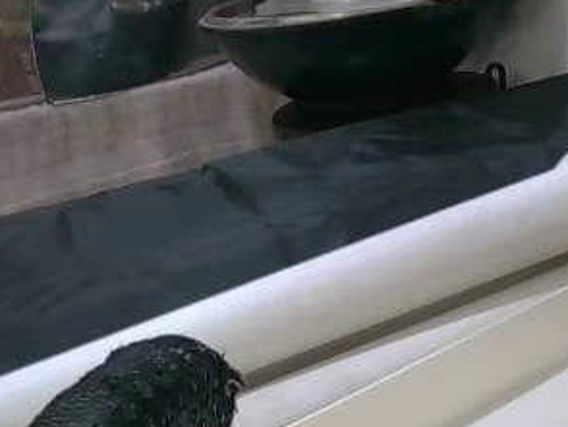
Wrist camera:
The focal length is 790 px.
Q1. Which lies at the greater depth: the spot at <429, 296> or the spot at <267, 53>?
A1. spot at <267, 53>

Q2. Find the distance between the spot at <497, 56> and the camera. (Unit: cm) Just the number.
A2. 101.7

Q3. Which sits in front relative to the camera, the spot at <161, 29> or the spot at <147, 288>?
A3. spot at <147, 288>

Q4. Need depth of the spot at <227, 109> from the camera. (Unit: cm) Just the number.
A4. 117.0

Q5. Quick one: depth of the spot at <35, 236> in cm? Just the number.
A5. 60.6

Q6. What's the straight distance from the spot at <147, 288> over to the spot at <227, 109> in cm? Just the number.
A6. 72.7

